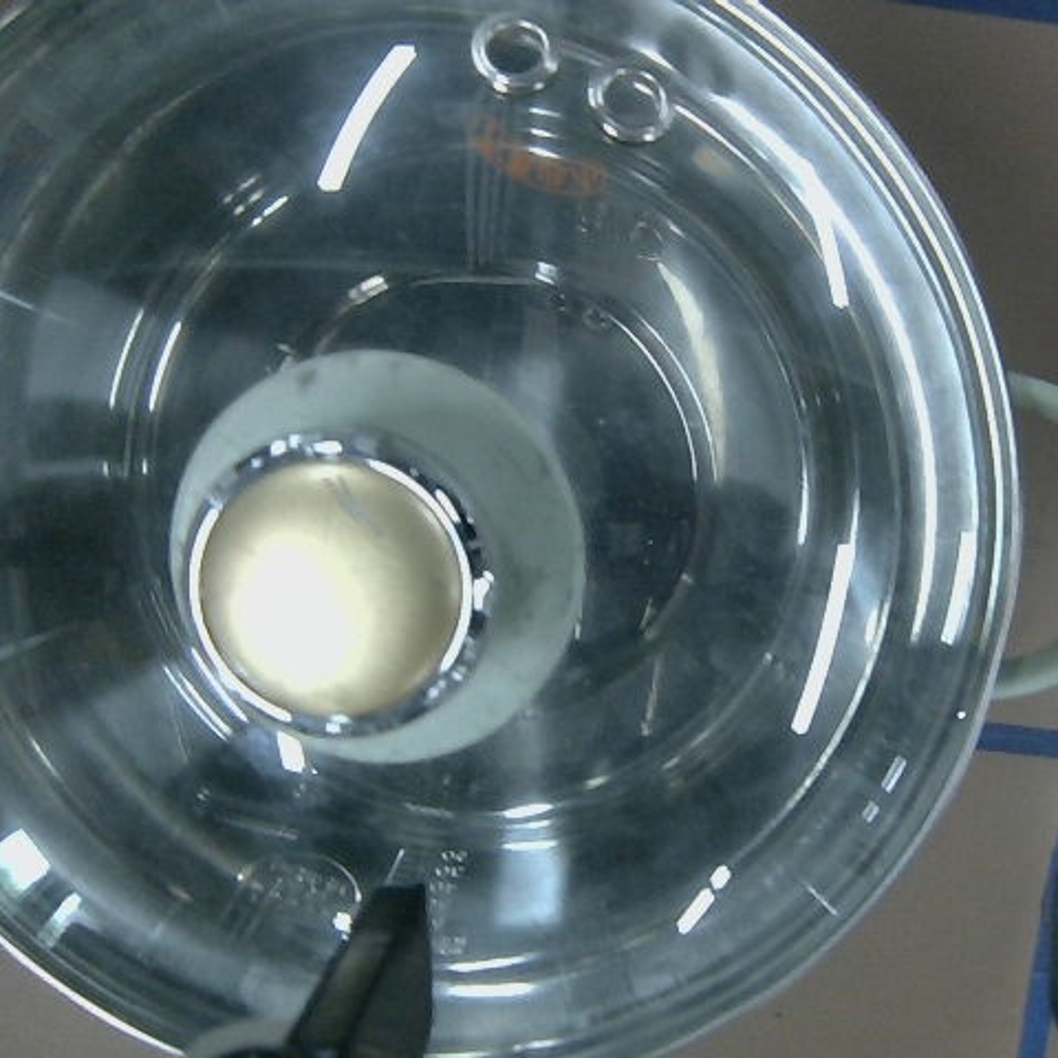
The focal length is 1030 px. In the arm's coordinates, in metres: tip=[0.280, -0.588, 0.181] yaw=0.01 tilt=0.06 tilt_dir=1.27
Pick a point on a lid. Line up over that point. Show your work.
Lid: pixel (483, 497)
Where the gripper would land: (693, 716)
Gap right in the image ≈ -0.038 m
Gap up in the image ≈ 0.063 m
Image right, in the arm's axes = (cos(yaw), sin(yaw)) = (cos(0.01), sin(0.01)) = (1.000, 0.010)
Image up, in the arm's axes = (-sin(yaw), cos(yaw)) = (-0.010, 1.000)
Move = gap right × image right + gap up × image up = -0.038 × (1.000, 0.010) + 0.063 × (-0.010, 1.000) = (-0.039, 0.063) m
Goal = tip + move = (0.280, -0.588) + (-0.039, 0.063) = (0.241, -0.525) m
Distance to move = √((-0.039)² + 0.063²) = 0.074 m
Lined up to begin with (within 0.02 m)? 0.074 ≥ 0.02, so no
